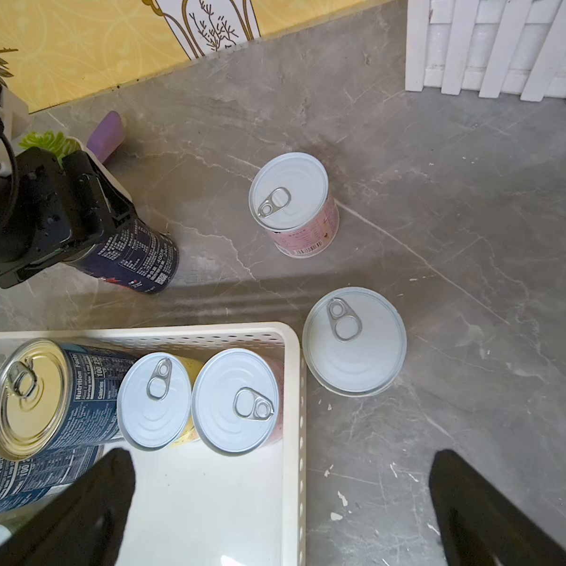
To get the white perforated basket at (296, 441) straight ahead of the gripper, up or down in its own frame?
down
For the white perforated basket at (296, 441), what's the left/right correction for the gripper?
right by 1.3 cm
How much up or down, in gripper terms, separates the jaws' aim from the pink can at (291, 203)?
up by 2.1 cm
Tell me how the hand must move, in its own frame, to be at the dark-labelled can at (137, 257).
left by 13.8 cm, down by 3.0 cm, forward by 23.0 cm
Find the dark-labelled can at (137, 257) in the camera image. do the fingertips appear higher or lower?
lower
